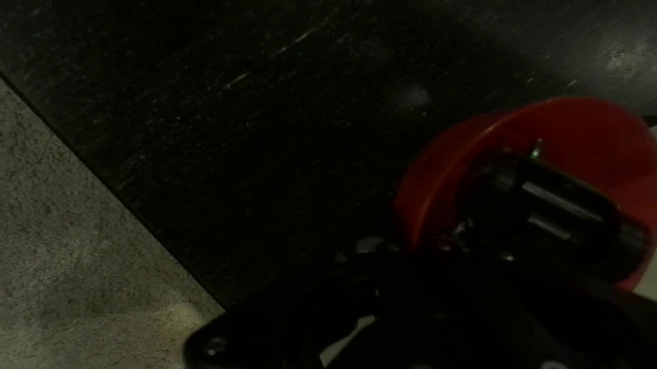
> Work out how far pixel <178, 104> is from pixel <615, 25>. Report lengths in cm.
33.8 cm.
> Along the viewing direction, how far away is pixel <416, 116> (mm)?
276 mm.
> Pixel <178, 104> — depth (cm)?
22.6 cm.
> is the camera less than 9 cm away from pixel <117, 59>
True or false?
False.
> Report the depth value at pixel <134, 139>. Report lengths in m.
0.225 m.
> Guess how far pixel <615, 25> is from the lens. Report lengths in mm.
303 mm.
